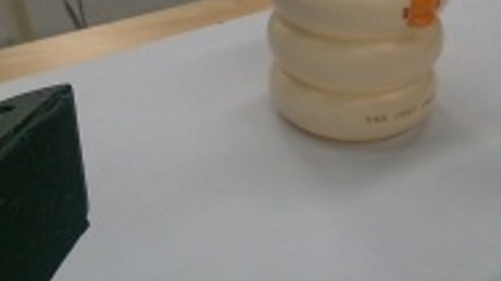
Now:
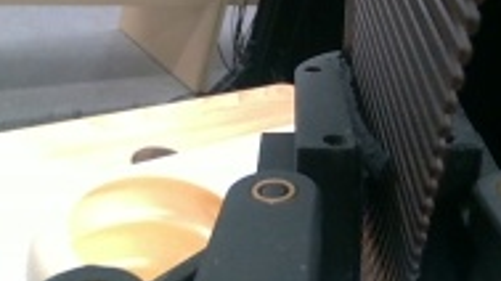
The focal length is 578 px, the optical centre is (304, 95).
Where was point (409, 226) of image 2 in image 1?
on the gripper
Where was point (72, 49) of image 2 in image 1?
hidden
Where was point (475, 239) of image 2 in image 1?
on the gripper
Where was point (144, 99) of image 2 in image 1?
hidden
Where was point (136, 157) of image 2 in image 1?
out of view
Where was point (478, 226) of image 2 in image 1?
on the gripper
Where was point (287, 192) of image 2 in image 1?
on the gripper
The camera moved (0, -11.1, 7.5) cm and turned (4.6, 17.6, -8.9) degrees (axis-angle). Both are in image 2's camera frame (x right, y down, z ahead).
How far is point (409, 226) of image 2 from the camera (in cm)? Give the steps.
In image 1: it moves with the camera, so can't triangulate
Depth by eye ≈ 7.6 cm
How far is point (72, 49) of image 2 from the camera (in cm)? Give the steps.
In image 1: hidden, so can't triangulate
Depth by eye ≈ 210.0 cm
